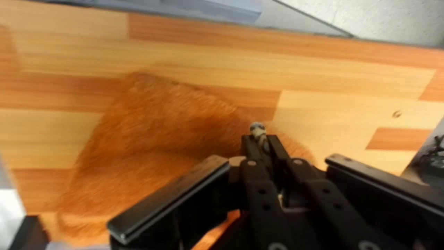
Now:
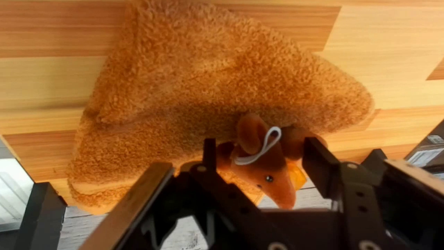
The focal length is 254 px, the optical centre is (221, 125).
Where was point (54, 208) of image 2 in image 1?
[37, 243]
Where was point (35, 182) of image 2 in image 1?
[27, 213]
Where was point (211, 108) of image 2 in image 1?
[179, 159]
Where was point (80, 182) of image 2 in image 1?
[67, 213]
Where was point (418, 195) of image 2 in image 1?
on the gripper
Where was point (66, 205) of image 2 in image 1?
[49, 241]
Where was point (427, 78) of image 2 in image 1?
[366, 148]
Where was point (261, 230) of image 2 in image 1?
on the gripper
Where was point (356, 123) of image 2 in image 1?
hidden
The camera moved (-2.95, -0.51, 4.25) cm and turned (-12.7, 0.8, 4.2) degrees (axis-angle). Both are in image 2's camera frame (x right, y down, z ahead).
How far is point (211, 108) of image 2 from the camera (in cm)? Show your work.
In image 1: (179, 159)
Lens distortion: small
Corrected for the turn = (179, 159) rotated by (12.7, -0.8, -4.2) degrees = (176, 106)
Shift in x = 176 - 211 = -35 px
Pixels from centre = 176 - 221 = -45 px
Depth = (focal length * move right - pixels from centre * move ahead) / shift = (254 * (-2.95) - (-45) * 4.25) / (-35) = (-749.3 - (-191.25)) / (-35) = -558.05 / (-35) = 15.9 cm
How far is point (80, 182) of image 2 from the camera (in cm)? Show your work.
In image 1: (67, 213)
Lens distortion: small
Corrected for the turn = (67, 213) rotated by (12.7, -0.8, -4.2) degrees = (75, 164)
Shift in y = 164 - 182 = -18 px
Pixels from centre = 164 - 125 = 39 px
Depth = (focal length * move down - pixels from centre * move ahead) / shift = (254 * (-0.51) - 39 * 4.25) / (-18) = (-129.54 - 165.75) / (-18) = -295.29 / (-18) = 16.4 cm
